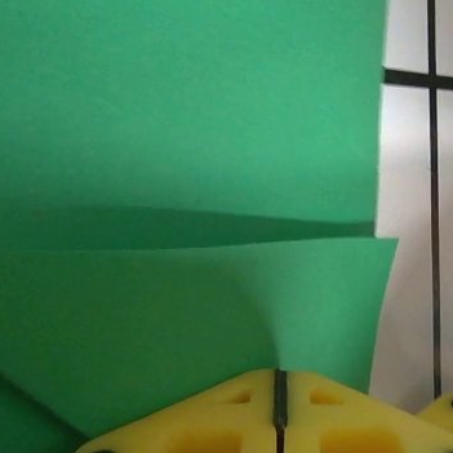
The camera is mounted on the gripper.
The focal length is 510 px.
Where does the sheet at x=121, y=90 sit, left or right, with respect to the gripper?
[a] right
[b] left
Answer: b
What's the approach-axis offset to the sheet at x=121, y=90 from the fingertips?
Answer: 5 mm.
